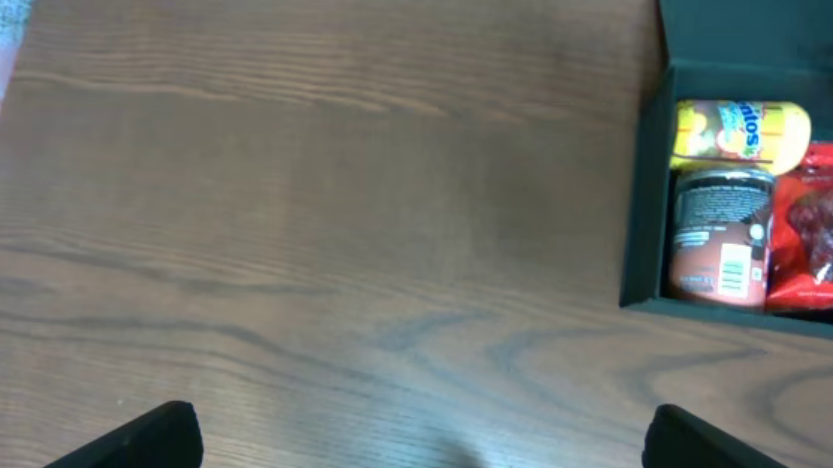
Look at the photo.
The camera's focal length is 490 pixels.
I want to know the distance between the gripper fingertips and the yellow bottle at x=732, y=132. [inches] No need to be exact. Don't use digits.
Fifteen inches.
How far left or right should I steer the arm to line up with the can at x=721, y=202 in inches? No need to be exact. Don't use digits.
Right: nine inches.
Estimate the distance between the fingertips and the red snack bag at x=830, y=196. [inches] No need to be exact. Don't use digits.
Sixteen inches.
